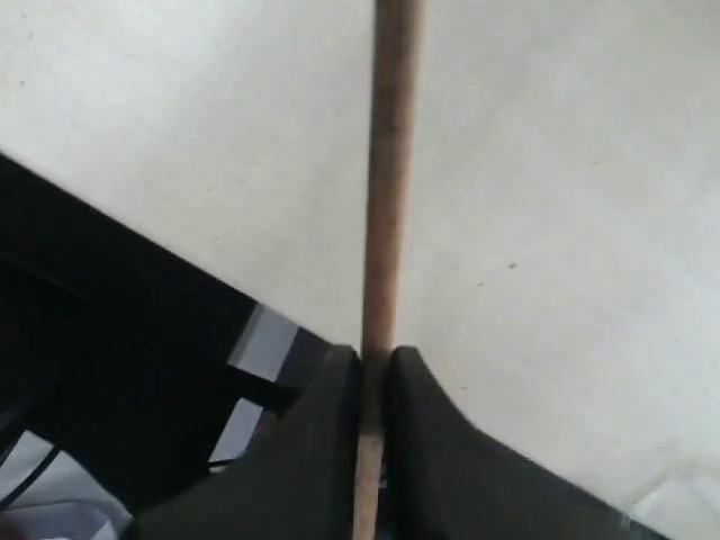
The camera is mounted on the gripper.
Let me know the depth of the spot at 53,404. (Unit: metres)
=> around 0.275 metres
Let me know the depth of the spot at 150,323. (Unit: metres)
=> around 0.363 metres
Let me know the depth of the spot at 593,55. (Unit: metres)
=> around 0.168 metres
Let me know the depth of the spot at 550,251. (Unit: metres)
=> around 0.190 metres
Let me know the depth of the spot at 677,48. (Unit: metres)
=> around 0.170 metres
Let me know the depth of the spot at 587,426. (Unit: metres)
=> around 0.221 metres
